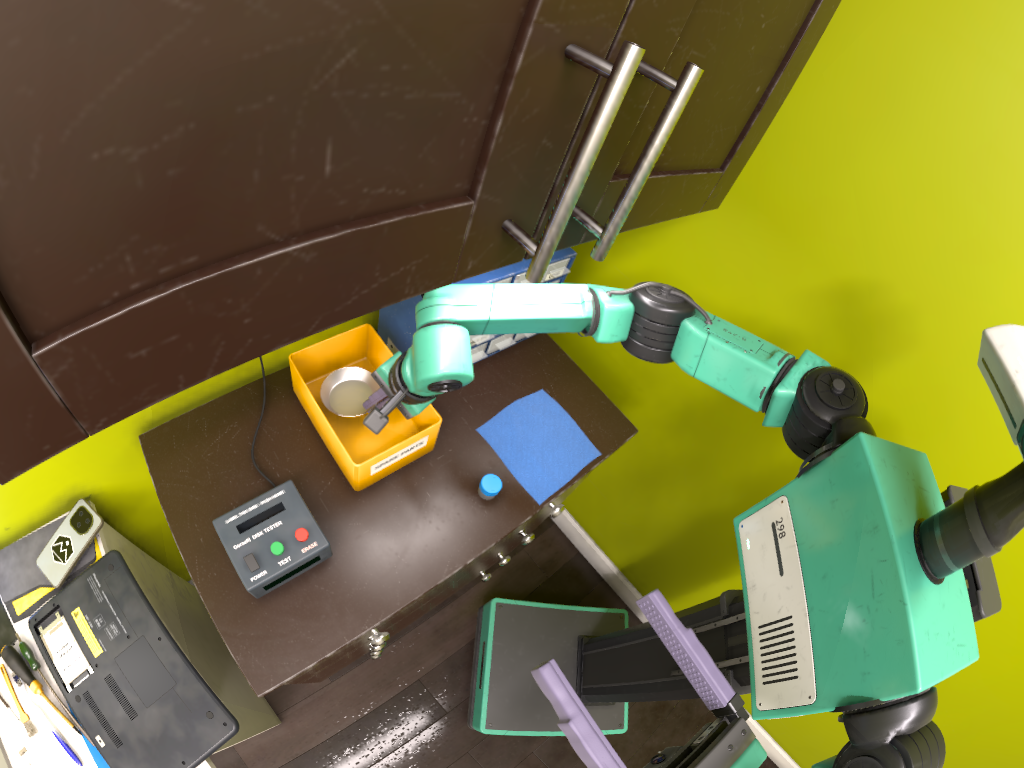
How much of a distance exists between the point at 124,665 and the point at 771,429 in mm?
1286

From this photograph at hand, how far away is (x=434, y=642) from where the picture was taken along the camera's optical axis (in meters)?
1.275

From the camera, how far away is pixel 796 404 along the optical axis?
0.441 meters

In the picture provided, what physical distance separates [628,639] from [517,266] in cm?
86.5

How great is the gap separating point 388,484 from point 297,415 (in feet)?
0.628

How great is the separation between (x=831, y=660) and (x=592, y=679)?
0.920m

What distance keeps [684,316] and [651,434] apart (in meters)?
0.669

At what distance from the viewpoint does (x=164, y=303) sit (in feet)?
0.542

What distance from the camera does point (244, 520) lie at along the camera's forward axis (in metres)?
0.514

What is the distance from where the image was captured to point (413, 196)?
0.787 feet

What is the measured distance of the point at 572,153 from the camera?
11.33 inches

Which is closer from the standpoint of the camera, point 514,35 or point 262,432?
point 514,35

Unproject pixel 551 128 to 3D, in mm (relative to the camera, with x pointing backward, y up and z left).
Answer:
(-254, 159, -25)

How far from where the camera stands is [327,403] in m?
0.698

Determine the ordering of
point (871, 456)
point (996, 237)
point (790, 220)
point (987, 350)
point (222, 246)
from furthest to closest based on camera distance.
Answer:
point (790, 220) > point (996, 237) > point (871, 456) > point (987, 350) > point (222, 246)

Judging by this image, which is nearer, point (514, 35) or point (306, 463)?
point (514, 35)

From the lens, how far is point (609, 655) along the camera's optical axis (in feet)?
3.284

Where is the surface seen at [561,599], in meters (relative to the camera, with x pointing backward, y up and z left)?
(-1.478, -0.752, -0.173)

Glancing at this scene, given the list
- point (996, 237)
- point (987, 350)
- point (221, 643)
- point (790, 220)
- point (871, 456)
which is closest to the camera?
point (987, 350)

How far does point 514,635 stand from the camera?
114.1 centimetres

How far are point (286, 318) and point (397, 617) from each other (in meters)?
0.721

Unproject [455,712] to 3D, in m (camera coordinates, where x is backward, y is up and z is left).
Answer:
(-1.152, -1.007, 0.173)

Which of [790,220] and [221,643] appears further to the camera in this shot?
[221,643]
